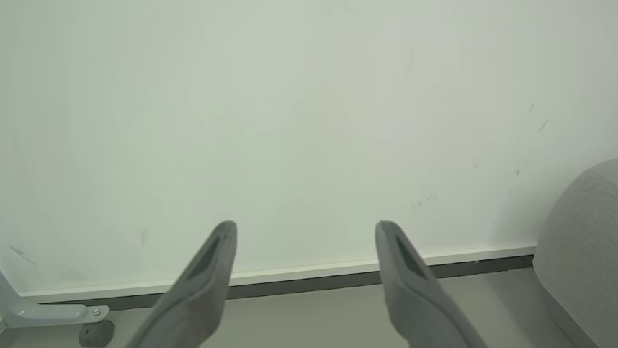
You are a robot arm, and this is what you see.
**Next, the distance between the surface at (449, 78) and the surface at (354, 5). (in centimeters) Number only.**
20.4

**Next, the distance between the surface at (521, 125) and the surface at (388, 238). (in centimeters) Number only.**
68.1

**Next, the distance between the surface at (557, 274) and the surface at (500, 168). (in centimeters) Number only.**
22.3

**Distance of the surface at (500, 168) from the lens (centimeters)? Number only.**
69.2

**Camera-to-surface at (445, 189) range (centimeters)? Number only.**
70.0

**camera to the surface at (521, 125) distance pls
(in centimeters) Number only.**
66.1

**What's farther from the viewpoint: the surface at (557, 274) or the surface at (388, 238)?**
surface at (557, 274)

**For this image, determine the depth of the surface at (354, 5). (in centimeters) Number only.**
56.8

